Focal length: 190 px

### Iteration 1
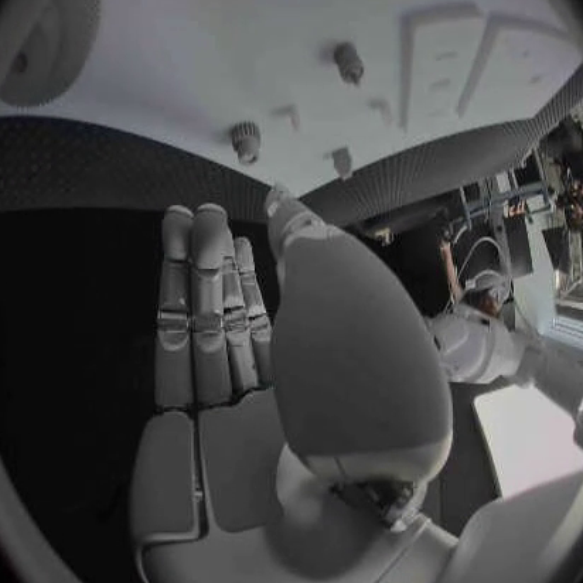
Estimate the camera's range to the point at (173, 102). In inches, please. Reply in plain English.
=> The depth is 3.0 in.
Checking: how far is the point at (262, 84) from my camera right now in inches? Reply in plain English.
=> Depth: 3.4 in.
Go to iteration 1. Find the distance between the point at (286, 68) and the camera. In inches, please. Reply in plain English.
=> Roughly 3.1 in from the viewpoint.
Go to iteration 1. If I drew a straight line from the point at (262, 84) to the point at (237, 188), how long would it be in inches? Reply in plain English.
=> About 5.3 in, straight-line.

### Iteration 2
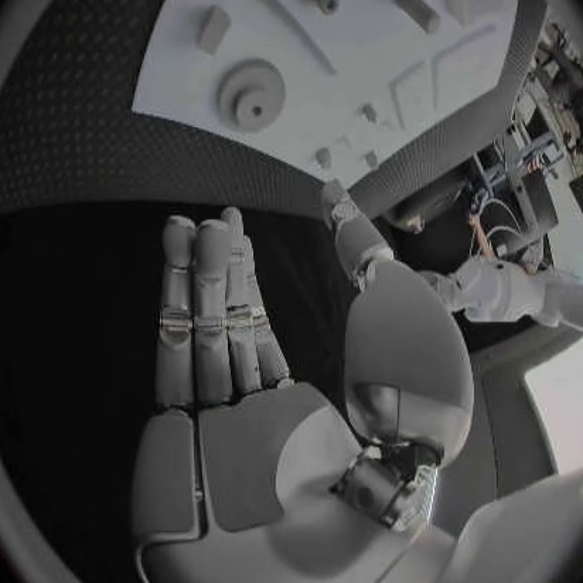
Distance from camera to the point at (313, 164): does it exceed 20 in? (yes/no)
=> no
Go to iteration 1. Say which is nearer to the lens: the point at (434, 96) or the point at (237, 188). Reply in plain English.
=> The point at (434, 96) sits closer.
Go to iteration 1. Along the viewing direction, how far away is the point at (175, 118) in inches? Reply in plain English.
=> Depth: 3.4 in.
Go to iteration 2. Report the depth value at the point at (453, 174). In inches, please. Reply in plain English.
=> About 36.7 in.
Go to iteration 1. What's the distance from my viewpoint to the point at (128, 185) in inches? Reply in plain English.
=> Its depth is about 4.9 in.
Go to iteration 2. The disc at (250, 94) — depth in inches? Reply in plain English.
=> I'd say 4.6 in.
